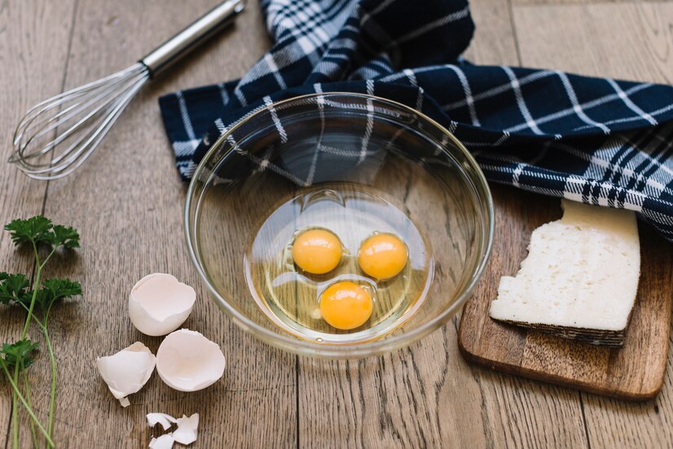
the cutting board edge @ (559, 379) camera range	62.8cm
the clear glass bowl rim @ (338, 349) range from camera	58.5cm
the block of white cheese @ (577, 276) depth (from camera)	65.1cm
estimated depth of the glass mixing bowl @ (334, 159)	70.2cm
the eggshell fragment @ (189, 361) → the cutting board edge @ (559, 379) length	23.5cm
